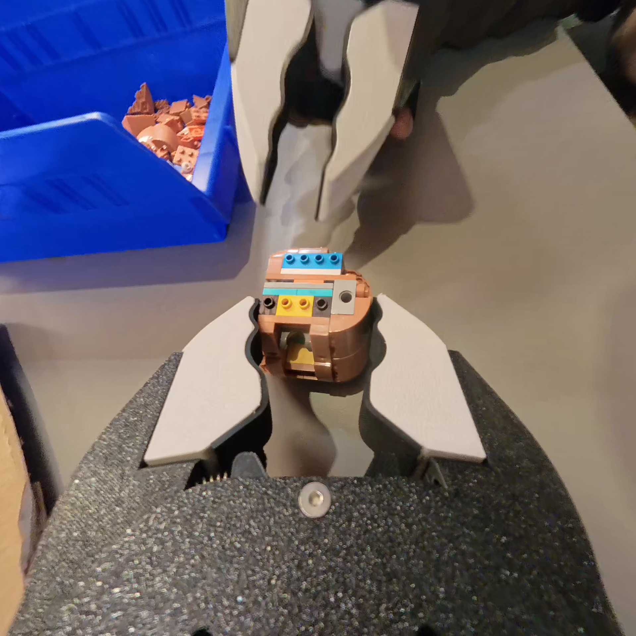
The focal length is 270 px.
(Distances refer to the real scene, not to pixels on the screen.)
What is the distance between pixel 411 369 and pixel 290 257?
89 millimetres

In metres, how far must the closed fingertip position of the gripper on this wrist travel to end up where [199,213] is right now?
0.10

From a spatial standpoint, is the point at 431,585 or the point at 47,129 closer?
the point at 431,585

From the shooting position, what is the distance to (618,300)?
142mm

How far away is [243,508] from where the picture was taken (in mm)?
48

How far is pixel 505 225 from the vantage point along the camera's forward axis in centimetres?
16.9

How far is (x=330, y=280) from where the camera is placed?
0.13 meters

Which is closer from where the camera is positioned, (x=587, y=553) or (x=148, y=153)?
(x=587, y=553)

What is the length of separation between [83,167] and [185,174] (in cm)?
9.7

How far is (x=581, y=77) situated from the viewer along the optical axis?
0.20 meters

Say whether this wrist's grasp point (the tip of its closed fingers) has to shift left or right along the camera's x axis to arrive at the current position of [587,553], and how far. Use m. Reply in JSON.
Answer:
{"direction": "right", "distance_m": 0.048}

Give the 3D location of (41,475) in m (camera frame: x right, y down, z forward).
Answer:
(-0.175, 0.100, 0.169)

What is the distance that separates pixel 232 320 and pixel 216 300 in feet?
0.31

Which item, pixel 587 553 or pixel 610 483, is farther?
pixel 610 483

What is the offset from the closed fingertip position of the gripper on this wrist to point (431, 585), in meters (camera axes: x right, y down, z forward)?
(0.018, 0.050, -0.104)

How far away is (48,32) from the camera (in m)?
0.24

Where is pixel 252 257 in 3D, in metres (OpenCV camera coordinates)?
(-0.049, -0.045, 0.198)

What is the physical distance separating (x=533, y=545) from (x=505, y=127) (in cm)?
25.2

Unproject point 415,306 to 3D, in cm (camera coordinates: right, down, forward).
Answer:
(5.9, -0.7, 16.2)

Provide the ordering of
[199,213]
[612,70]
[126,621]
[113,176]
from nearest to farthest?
1. [126,621]
2. [113,176]
3. [199,213]
4. [612,70]

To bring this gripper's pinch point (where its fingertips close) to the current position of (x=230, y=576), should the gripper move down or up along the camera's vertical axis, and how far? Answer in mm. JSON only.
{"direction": "down", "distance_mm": 49}

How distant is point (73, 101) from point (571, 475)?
514mm

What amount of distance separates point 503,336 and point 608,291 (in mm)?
60

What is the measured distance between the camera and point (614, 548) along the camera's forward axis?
0.11 m

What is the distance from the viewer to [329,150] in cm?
22.1

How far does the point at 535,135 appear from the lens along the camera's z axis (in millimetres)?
187

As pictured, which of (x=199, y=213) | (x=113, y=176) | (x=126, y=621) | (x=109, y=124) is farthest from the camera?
(x=199, y=213)
